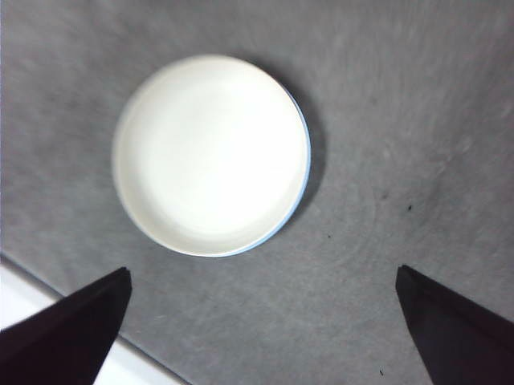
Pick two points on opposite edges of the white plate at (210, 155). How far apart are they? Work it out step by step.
Physical span ≈ 20.9 cm
Edge pixels: (211, 55), (211, 257)
Apparent span = 257 − 55 = 202 px
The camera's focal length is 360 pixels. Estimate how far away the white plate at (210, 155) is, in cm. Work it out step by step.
Depth = focal length × physical span ÷ apparent span = 360 × 20.9 ÷ 202 = 37.2 cm
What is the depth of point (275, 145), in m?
0.366
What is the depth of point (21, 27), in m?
0.507
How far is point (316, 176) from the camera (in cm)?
36.4
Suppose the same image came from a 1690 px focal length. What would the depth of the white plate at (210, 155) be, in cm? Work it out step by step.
Depth = focal length × physical span ÷ apparent span = 1690 × 20.9 ÷ 202 = 174.9 cm
